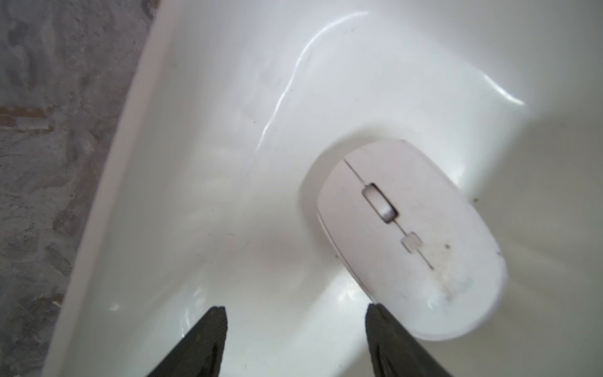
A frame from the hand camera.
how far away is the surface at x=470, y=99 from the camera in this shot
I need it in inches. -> approximately 3.9in
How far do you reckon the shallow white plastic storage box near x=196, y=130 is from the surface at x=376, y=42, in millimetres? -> approximately 97mm
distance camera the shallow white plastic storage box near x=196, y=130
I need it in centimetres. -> approximately 11.1cm
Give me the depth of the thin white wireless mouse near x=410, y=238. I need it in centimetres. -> approximately 8.8cm
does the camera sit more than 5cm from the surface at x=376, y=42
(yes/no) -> yes
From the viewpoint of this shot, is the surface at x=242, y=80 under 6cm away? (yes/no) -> no
